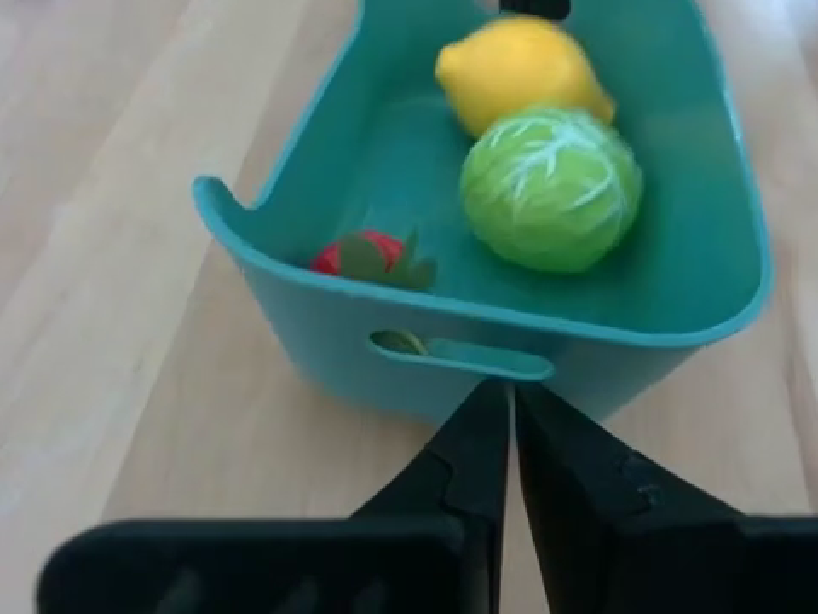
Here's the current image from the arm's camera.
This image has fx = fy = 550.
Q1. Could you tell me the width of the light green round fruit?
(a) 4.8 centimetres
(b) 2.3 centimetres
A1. (a)

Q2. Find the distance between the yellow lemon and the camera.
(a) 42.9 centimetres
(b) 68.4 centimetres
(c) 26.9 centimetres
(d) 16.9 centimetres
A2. (d)

